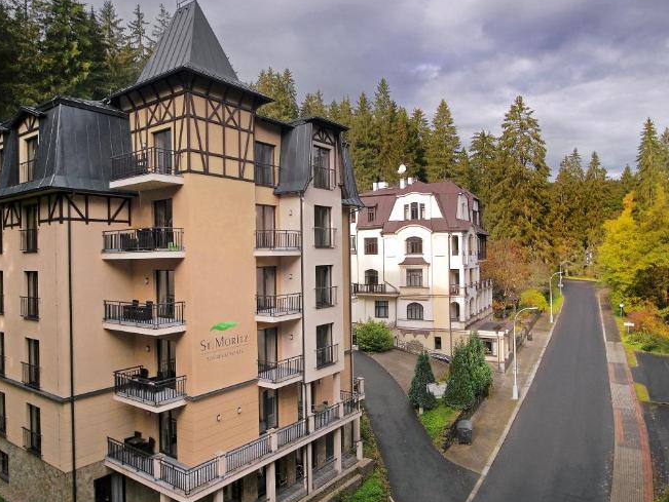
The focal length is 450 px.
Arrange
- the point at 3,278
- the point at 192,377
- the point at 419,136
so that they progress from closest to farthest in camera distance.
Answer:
the point at 192,377 < the point at 3,278 < the point at 419,136

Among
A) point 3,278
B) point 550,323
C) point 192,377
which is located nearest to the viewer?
point 192,377

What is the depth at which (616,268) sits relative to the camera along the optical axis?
155 feet

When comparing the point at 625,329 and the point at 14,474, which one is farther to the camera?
the point at 625,329

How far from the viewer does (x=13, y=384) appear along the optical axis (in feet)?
56.7

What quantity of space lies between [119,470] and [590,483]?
1963 cm

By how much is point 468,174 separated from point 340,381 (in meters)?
47.3

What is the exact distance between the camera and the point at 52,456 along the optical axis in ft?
51.2

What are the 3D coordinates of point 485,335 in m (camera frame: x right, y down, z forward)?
(11.93, 6.64, 36.42)

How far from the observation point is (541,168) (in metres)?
54.4

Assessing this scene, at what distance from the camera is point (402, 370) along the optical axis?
33.2m

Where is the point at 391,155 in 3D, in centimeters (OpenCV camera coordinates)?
(739, -1273, 6024)

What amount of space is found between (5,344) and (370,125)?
172 ft

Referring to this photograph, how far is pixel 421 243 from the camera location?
126ft

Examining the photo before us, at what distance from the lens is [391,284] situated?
129 ft

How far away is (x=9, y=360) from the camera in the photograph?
58.1 ft

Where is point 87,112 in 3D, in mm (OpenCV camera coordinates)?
(-9029, -5089, 16336)

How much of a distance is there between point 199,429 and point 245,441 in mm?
2280

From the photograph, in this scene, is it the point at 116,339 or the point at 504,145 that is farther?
the point at 504,145

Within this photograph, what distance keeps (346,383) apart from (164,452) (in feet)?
29.4

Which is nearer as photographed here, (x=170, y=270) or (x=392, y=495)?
(x=170, y=270)

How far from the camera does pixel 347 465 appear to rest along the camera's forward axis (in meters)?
20.8

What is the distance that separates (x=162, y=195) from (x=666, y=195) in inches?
1784
